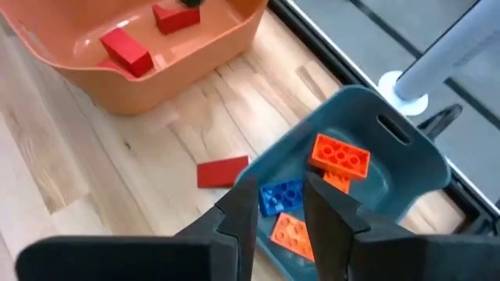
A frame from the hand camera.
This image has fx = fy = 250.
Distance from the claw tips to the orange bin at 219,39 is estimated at 237mm.
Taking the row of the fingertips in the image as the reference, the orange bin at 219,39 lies above it.
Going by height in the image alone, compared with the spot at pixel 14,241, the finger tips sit higher.
